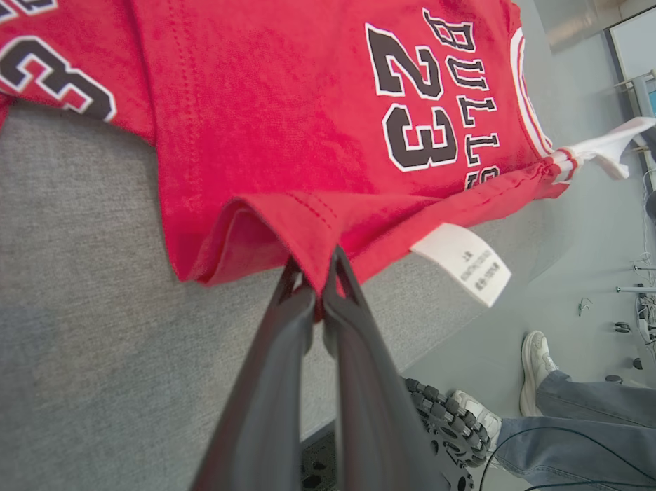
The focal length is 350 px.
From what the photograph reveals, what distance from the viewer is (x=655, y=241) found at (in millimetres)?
2735

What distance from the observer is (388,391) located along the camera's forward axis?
6.5 centimetres

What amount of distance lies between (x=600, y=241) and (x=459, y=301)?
2068 mm

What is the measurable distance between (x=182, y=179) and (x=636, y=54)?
401.3 cm

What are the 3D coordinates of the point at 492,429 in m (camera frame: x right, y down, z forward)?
(0.371, 0.415, 0.793)

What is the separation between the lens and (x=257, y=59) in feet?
0.451

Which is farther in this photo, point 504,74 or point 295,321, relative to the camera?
point 504,74

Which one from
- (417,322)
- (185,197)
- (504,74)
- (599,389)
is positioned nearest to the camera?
(185,197)

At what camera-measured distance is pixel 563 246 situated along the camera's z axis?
0.485 metres

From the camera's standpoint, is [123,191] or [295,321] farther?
[123,191]

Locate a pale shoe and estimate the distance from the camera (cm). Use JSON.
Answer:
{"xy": [537, 358], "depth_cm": 105.4}

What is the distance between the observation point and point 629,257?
221.9 cm

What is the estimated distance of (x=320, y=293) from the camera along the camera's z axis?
8.9 cm

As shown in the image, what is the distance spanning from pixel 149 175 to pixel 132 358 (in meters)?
0.067

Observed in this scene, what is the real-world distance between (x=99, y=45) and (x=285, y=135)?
0.077 metres

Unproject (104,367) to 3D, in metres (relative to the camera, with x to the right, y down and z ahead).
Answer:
(-0.077, 0.043, 0.113)

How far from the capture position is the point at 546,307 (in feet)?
4.200

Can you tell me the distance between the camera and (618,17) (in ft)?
9.685
